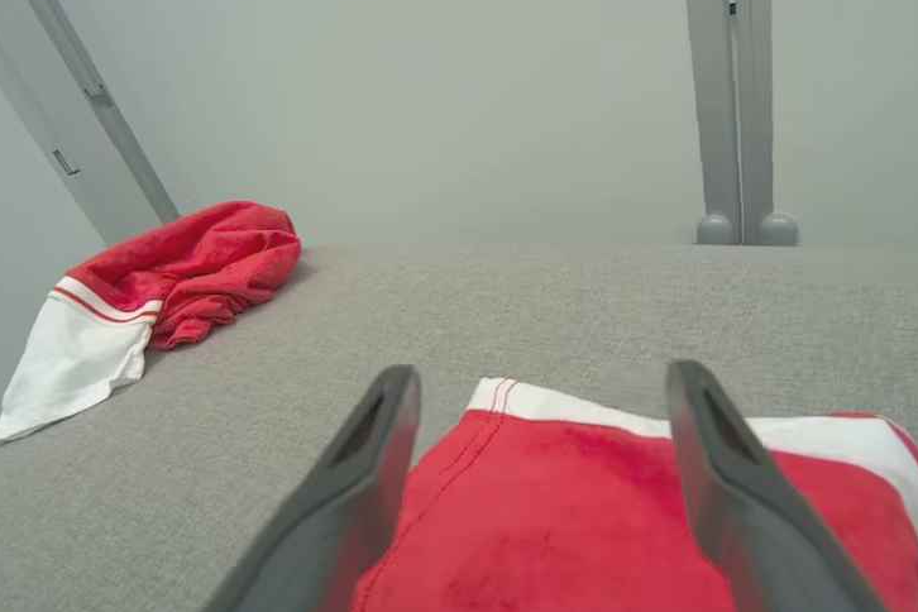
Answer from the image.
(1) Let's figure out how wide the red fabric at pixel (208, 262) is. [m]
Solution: 0.139
